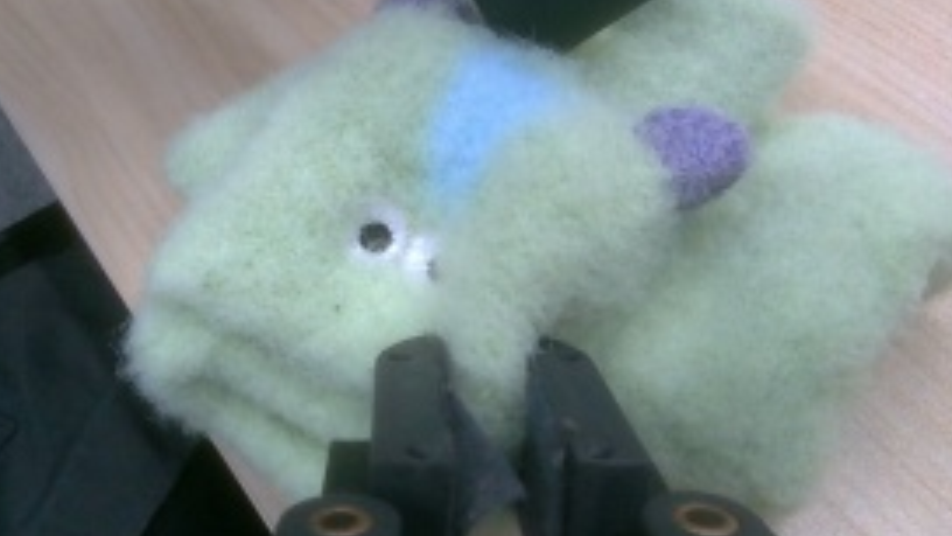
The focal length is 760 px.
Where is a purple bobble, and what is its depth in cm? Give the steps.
Position in the image: (698, 141)
Endpoints: (677, 109), (723, 188)
Size in the image = sqrt((723 - 677)^2 + (188 - 109)^2) = 91 px
True size ≈ 1.2 cm
Distance = focal length * true size / size in the image = 760 * 1.2 / 91 = 10.0 cm
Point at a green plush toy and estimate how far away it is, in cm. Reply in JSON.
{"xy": [470, 187], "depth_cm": 10.4}
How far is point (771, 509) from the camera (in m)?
0.110
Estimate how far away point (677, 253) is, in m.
0.108
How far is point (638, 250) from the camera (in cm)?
10.2
